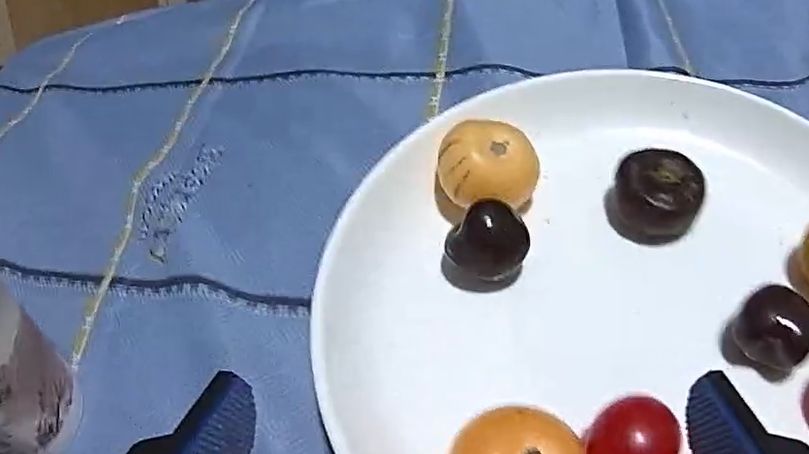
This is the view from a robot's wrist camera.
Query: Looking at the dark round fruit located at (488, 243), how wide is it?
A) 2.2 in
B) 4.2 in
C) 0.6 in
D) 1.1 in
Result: D) 1.1 in
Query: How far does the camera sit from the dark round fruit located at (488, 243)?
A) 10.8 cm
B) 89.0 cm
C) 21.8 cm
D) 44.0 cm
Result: C) 21.8 cm
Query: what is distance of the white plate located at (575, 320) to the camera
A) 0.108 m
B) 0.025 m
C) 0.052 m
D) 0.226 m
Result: D) 0.226 m
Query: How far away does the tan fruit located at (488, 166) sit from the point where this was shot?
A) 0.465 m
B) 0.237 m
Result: B) 0.237 m
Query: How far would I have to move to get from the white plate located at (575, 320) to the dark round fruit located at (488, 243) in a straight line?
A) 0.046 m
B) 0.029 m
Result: A) 0.046 m
